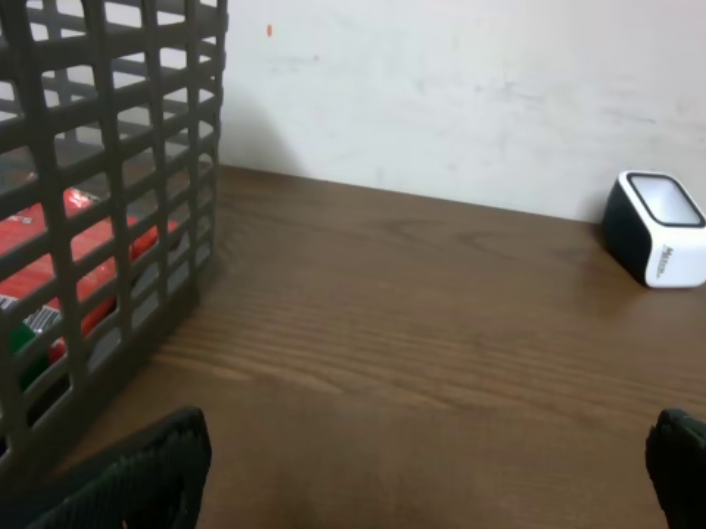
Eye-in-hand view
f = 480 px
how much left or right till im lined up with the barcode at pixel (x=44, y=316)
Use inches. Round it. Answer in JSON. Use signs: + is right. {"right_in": -7}
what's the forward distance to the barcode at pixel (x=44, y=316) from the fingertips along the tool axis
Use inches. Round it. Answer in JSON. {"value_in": 4}
